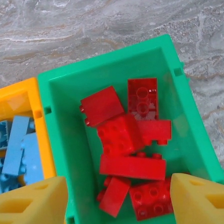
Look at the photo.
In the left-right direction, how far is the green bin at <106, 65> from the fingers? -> 1cm left.
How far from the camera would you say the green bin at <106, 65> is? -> 17cm.
